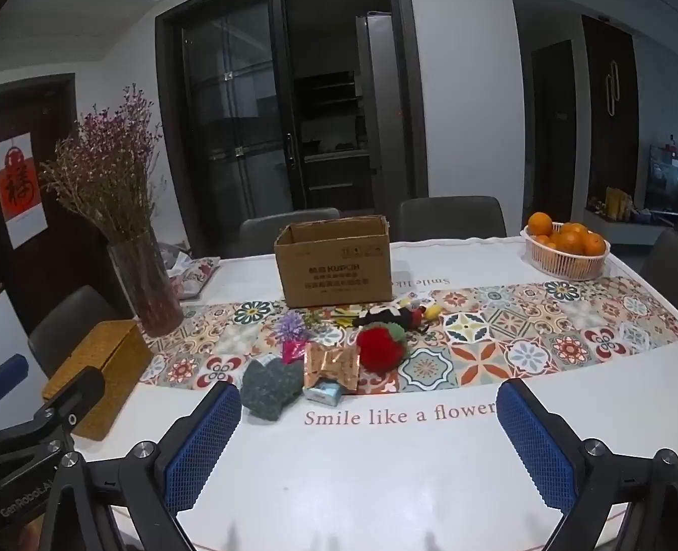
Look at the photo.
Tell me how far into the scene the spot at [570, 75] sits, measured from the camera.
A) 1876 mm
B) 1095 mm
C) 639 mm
A)
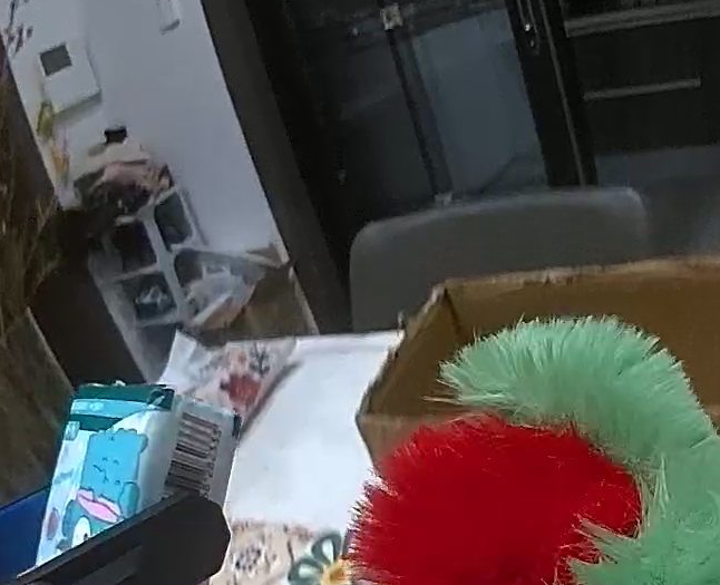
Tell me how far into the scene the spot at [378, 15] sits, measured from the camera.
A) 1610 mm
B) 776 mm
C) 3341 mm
A)
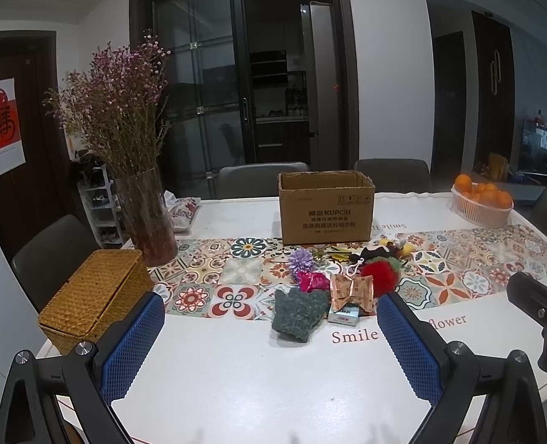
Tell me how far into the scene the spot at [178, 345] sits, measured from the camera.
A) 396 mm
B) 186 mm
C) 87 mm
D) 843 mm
A)
